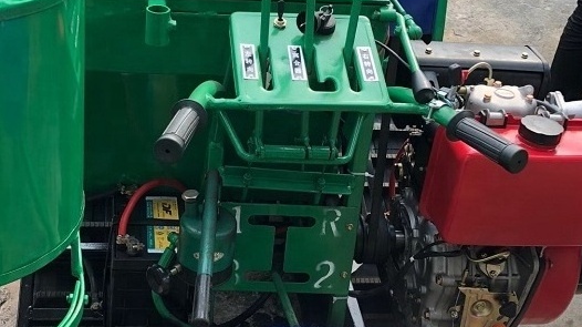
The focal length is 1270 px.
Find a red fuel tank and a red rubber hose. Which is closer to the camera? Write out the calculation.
Red fuel tank: pixel (521, 196), depth ≈ 218.2 cm
Red rubber hose: pixel (139, 195), depth ≈ 242.9 cm
Compare the depths: 218.2 < 242.9
Closer to the camera: red fuel tank
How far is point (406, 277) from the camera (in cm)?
243.1
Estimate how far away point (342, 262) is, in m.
2.322
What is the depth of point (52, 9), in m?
1.790
